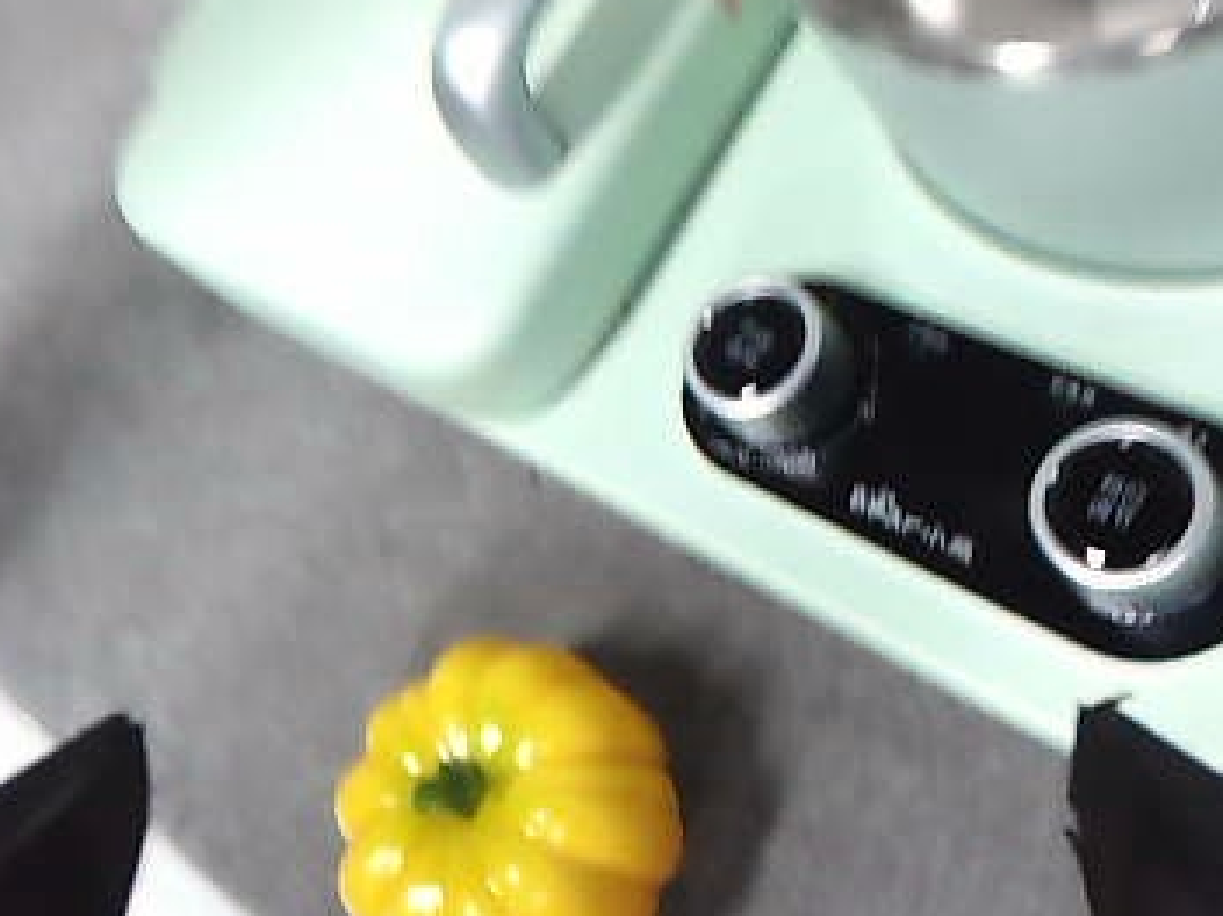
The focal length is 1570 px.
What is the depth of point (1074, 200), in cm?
29.8
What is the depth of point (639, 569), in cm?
41.9
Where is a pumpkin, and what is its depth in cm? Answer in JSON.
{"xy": [510, 820], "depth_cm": 35.0}
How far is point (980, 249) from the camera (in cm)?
34.3
